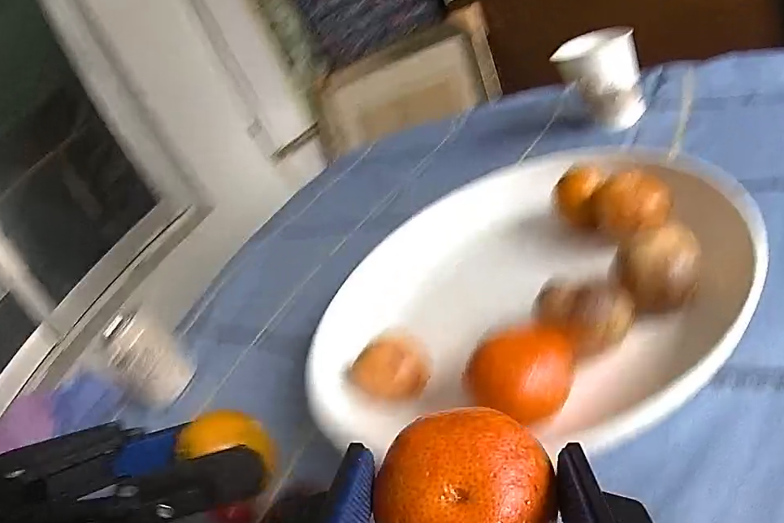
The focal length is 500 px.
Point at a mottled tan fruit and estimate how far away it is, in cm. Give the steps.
Pixel: (656, 268)
Edges: (640, 233), (686, 302)
Span in the image = sqrt((686 - 640)**2 + (302 - 233)**2) = 83 px
Physical span ~ 3.9 cm
Depth = focal length * physical span / span in the image = 500 * 3.9 / 83 = 23.5 cm
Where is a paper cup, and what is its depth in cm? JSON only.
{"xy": [596, 63], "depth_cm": 39.7}
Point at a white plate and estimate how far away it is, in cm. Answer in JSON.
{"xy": [465, 268], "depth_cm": 34.6}
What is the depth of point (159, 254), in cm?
126.2
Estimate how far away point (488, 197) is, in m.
0.36
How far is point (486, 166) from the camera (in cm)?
49.5
